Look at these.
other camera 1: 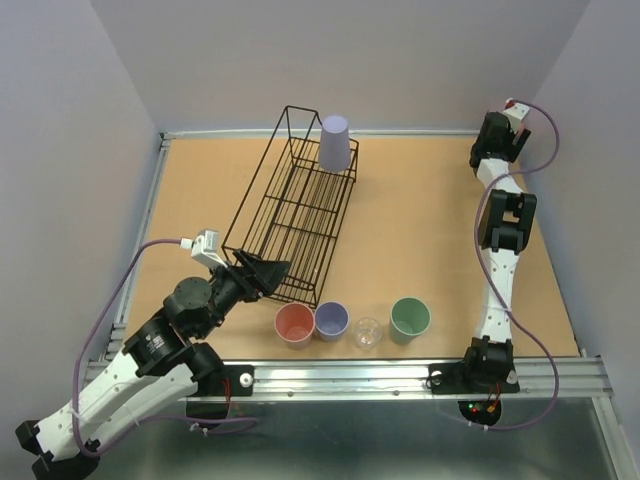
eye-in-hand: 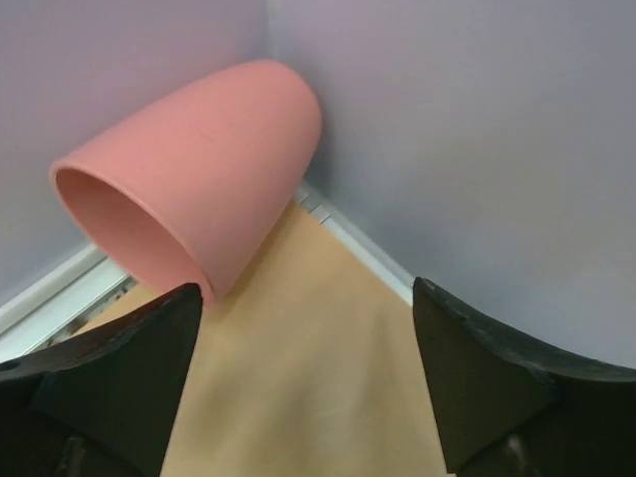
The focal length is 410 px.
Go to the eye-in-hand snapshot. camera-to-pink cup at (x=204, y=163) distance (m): 0.154
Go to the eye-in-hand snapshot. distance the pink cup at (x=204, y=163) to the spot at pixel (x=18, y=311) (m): 0.120
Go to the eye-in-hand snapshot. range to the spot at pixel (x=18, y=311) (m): 0.188
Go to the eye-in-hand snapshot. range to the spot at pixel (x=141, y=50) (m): 0.164
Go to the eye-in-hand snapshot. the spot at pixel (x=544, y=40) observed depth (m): 0.121
